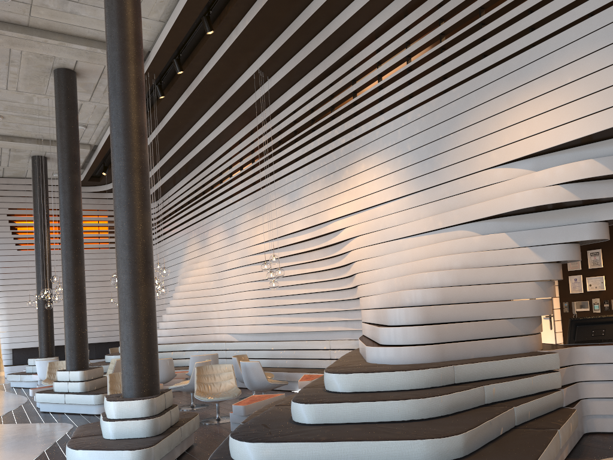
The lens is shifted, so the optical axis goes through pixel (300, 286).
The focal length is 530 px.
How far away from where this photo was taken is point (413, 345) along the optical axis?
5.07 m

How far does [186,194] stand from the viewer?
47.8 ft

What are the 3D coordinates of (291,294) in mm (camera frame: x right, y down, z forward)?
(-178, 153, 10309)

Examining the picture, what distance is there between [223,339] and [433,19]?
810 centimetres

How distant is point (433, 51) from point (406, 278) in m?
2.82

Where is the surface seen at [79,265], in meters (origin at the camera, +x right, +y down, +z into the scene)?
(-3.85, -0.37, 9.19)

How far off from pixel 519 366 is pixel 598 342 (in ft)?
5.69

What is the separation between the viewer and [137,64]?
5.49 m

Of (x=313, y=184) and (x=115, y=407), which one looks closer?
(x=115, y=407)

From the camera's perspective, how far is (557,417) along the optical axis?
473 cm

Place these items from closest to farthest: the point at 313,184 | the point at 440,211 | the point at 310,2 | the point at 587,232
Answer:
the point at 587,232
the point at 440,211
the point at 310,2
the point at 313,184

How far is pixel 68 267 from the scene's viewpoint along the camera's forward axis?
9107 mm

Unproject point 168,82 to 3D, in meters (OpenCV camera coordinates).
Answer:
(-2.57, -3.99, 10.28)

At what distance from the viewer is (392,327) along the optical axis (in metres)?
5.08

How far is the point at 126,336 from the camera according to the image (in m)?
5.29

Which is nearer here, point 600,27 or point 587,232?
point 600,27

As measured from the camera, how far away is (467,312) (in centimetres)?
520

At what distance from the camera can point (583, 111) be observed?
4803 millimetres

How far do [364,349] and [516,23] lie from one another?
12.0 feet

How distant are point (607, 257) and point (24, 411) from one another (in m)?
9.86

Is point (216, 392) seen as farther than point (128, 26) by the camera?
Yes

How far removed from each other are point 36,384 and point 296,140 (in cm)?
897

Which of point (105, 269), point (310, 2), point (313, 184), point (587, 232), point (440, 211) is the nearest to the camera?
point (587, 232)
